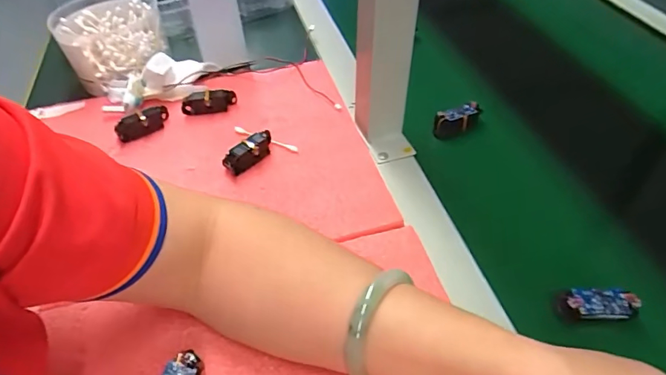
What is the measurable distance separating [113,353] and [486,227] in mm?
416

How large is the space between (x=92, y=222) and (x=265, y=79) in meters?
0.327

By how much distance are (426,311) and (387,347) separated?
3.0 cm

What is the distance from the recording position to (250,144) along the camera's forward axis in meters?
0.403

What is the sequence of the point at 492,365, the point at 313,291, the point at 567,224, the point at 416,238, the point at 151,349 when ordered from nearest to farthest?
the point at 492,365
the point at 313,291
the point at 151,349
the point at 416,238
the point at 567,224

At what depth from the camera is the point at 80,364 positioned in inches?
11.60

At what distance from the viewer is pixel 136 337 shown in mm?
310

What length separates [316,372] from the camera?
0.287 meters

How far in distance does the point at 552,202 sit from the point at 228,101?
1.259 ft

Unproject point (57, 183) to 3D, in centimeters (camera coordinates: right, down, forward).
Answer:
(-12.9, -0.2, 20.8)

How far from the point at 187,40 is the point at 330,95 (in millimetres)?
250

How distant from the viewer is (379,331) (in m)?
0.247

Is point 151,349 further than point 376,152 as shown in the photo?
No

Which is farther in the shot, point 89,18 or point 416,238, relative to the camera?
point 89,18

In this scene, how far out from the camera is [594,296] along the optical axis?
30.8 cm

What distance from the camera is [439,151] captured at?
484mm

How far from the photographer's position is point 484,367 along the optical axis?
225mm

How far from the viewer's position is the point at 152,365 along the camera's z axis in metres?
0.298

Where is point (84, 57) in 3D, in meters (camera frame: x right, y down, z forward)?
(-0.272, -0.142, 0.486)

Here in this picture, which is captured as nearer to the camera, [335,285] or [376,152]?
[335,285]

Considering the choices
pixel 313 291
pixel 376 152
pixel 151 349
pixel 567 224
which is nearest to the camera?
pixel 313 291

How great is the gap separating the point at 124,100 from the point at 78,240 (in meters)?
0.299

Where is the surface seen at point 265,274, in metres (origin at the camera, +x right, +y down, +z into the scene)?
(-0.041, 0.053, 0.268)
